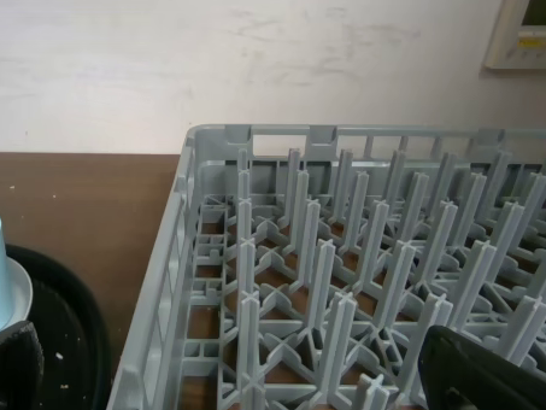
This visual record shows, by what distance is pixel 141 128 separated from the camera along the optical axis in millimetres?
594

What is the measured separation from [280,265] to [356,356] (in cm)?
11.4

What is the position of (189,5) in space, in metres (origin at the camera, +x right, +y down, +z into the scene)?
(-0.113, -0.270, 0.513)

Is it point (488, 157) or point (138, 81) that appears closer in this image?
point (488, 157)

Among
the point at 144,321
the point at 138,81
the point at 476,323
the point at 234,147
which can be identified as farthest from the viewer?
the point at 138,81

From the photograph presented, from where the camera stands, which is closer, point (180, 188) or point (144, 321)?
point (144, 321)

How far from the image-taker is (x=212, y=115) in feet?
1.947

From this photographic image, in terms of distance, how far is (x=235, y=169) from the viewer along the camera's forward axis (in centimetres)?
46.2

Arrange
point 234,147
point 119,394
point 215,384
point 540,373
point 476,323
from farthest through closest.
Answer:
point 234,147
point 476,323
point 540,373
point 215,384
point 119,394

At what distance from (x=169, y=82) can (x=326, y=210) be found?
300 mm

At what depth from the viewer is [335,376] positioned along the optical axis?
254mm

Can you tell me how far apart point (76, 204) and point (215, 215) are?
0.610ft

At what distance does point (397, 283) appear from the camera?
29.1cm

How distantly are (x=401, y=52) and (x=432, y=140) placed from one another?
16.6 cm

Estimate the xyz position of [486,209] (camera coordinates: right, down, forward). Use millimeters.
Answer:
(235, 4, 465)

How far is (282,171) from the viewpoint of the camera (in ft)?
1.556

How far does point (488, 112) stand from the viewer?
2.051 feet

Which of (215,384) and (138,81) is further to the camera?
(138,81)

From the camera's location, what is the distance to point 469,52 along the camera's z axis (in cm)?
57.8

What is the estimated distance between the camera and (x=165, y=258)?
9.07 inches

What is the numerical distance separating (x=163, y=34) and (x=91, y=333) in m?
0.418

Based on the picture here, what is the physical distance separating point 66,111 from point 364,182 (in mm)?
460

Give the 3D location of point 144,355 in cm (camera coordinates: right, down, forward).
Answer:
(-5.9, 6.9, 17.4)
